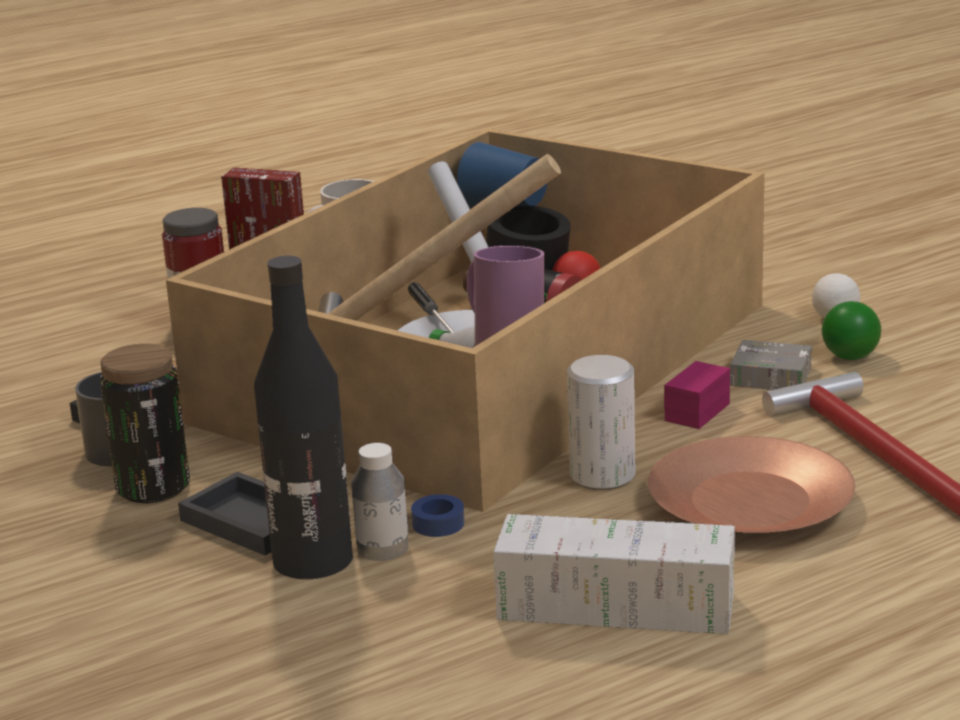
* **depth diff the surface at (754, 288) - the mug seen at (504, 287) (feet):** 1.1
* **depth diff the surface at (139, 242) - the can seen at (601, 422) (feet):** 2.5
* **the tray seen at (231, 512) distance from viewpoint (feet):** 6.0
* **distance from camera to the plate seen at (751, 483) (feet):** 6.0
